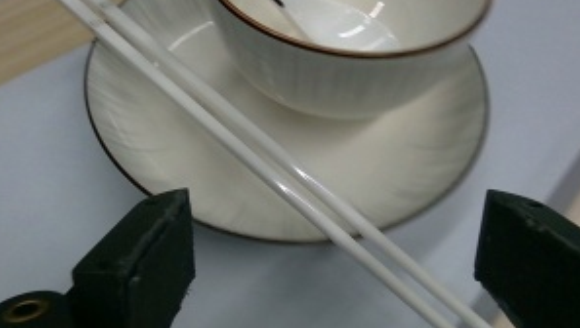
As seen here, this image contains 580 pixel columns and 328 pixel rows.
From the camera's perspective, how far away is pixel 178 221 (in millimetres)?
85

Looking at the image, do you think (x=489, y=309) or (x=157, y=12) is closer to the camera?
(x=489, y=309)

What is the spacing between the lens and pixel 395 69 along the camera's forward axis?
0.147 meters

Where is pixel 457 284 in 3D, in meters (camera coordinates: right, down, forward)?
(0.072, 0.052, 0.178)

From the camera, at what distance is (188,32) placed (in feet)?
0.749

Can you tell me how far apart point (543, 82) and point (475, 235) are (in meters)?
0.118

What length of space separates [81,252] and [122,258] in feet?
0.411

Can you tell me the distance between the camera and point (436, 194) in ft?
0.543

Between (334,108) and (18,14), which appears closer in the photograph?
(334,108)

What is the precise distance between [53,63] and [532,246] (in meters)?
0.238

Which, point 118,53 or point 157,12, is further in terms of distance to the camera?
point 157,12

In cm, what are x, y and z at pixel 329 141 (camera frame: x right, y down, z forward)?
(1.9, -1.1, 20.9)

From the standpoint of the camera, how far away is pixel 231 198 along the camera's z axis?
17.9 centimetres

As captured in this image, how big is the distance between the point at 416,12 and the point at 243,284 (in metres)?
0.147

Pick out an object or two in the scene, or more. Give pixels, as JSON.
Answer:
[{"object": "chopsticks", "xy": [276, 176]}]

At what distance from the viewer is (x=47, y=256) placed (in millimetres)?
174

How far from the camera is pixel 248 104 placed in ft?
0.717

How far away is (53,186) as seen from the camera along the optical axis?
19.1 cm
